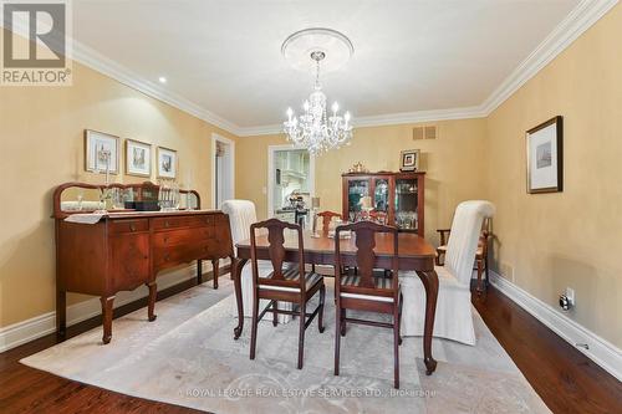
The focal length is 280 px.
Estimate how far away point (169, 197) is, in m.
3.326
